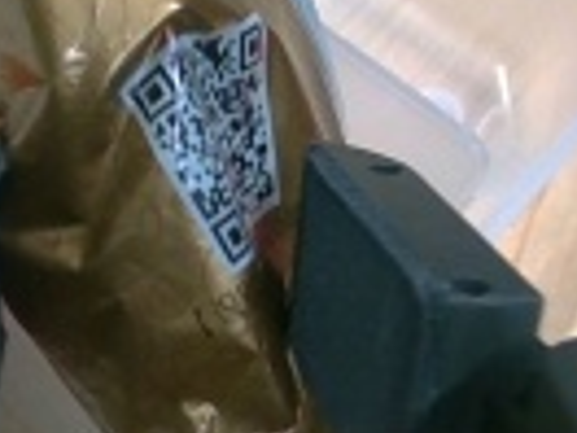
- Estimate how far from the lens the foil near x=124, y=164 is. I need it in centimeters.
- The distance from the camera to the foil near x=124, y=164 is 9.9 cm.
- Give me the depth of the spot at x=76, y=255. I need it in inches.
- The z-distance from the camera to the spot at x=76, y=255 is 4.0 in.
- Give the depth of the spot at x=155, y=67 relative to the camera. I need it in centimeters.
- The estimated depth of the spot at x=155, y=67 from the camera is 9.8 cm.
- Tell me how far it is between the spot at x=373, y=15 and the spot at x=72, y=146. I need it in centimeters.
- The spot at x=72, y=146 lies at a distance from the spot at x=373, y=15 of about 15.2 cm.
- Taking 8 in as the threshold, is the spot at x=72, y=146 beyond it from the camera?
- no
